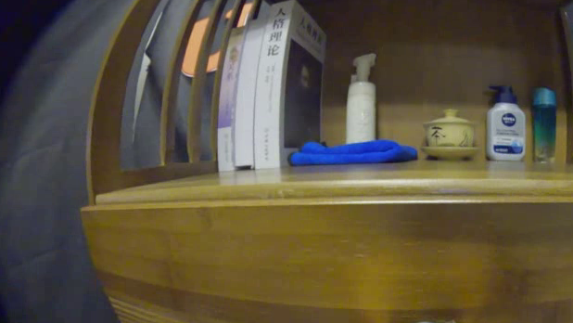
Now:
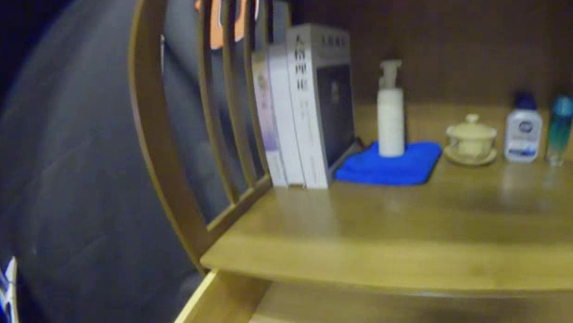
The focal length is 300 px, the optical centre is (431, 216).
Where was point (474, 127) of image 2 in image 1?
[452, 118]
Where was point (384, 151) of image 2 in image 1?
[351, 141]
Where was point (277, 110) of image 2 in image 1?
[241, 81]
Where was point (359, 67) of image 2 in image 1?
[331, 70]
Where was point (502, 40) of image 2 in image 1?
[475, 42]
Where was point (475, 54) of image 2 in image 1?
[448, 55]
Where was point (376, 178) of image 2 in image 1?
[339, 157]
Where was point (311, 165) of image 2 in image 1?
[265, 140]
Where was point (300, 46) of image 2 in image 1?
[281, 17]
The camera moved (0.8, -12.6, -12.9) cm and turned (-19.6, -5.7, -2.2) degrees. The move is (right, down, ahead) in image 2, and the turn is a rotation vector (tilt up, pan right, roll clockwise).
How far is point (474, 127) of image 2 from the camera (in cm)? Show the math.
Match in image 1: (452, 118)
Lens distortion: too large to triangulate
Depth by eye ~ 45.9 cm
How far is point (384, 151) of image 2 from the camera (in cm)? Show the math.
Match in image 1: (351, 141)
Lens distortion: too large to triangulate
Depth by eye ~ 49.1 cm
